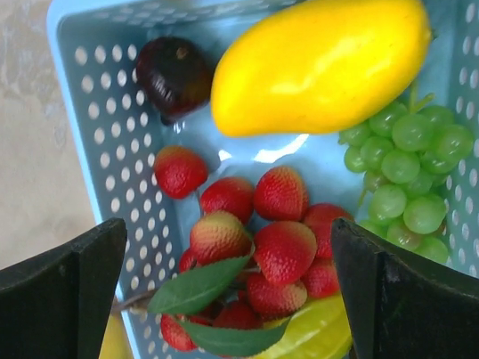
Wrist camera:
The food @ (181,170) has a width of 3.6 cm.
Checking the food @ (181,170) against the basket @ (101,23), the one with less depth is the basket.
